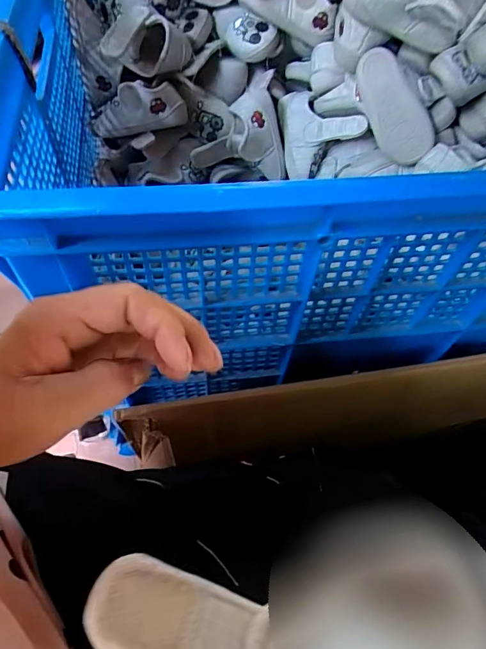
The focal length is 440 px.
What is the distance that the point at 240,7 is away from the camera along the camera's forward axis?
0.67 meters

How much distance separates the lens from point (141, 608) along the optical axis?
6.45 inches

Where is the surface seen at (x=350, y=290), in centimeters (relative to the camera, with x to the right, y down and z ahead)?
(10.3, -3.3, 41.9)

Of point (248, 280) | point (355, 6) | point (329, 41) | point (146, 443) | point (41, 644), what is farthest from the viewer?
point (329, 41)

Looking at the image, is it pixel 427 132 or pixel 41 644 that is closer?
pixel 41 644

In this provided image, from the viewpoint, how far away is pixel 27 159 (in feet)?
1.34

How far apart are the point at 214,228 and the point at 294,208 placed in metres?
0.06

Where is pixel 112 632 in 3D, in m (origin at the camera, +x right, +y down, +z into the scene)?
(-0.046, 0.109, 0.156)

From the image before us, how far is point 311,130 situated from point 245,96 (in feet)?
0.38

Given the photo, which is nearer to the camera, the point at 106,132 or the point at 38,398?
the point at 38,398

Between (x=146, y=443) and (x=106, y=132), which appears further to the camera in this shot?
(x=106, y=132)

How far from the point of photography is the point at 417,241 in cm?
37.7

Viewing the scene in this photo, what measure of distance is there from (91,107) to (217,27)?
23.5cm

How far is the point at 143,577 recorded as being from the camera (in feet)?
0.56

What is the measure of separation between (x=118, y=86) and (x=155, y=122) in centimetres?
6.8

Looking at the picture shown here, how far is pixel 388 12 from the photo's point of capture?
1.835 feet

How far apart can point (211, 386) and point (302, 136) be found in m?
0.41

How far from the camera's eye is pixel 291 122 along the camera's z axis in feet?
2.23

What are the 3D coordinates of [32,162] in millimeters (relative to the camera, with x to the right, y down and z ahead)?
(-201, -155, 421)

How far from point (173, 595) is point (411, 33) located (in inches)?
26.58

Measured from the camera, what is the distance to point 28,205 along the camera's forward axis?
27.7cm

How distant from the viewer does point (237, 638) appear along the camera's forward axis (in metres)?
0.17

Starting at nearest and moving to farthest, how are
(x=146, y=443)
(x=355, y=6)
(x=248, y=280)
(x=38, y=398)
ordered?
(x=38, y=398)
(x=248, y=280)
(x=146, y=443)
(x=355, y=6)
